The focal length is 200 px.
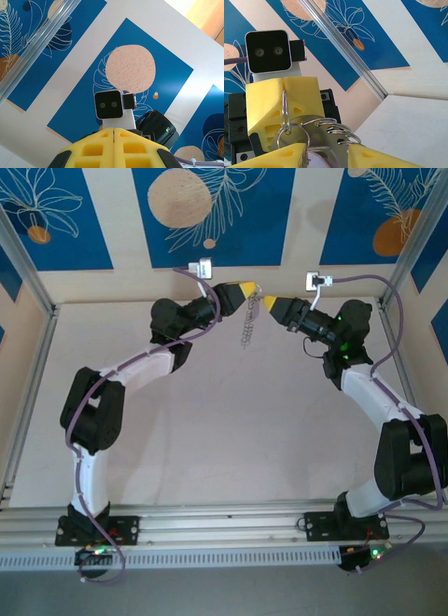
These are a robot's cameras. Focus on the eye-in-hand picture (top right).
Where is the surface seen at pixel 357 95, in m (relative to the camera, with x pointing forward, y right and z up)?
(0.907, 0.098, -0.052)

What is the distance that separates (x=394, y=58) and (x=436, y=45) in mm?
183

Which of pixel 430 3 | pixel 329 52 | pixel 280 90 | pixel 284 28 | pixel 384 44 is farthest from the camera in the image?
pixel 329 52

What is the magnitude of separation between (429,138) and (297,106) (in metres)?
0.529

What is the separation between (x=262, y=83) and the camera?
116 mm

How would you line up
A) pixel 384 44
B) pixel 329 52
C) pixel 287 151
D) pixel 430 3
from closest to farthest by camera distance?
pixel 287 151 → pixel 430 3 → pixel 384 44 → pixel 329 52

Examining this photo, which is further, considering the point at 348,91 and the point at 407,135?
the point at 348,91

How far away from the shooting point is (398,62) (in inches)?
27.14

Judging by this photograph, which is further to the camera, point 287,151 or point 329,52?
point 329,52

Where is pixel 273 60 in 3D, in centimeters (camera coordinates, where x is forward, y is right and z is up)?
(19.3, -6.2, 2.3)

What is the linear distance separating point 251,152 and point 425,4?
1.510 ft

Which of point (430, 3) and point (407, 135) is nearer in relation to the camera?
point (430, 3)

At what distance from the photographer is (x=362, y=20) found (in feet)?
2.179

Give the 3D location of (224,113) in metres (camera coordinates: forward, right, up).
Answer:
(0.237, -0.138, -0.037)

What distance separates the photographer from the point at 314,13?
0.814 m

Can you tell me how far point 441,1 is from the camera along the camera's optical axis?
0.419 meters

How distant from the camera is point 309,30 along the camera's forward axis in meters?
0.826

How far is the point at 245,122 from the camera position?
17.0 centimetres

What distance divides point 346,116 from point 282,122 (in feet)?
2.596

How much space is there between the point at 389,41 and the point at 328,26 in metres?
0.299

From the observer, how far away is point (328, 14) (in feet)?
2.596

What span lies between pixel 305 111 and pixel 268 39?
110 millimetres

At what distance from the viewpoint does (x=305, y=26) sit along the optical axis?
0.820 meters
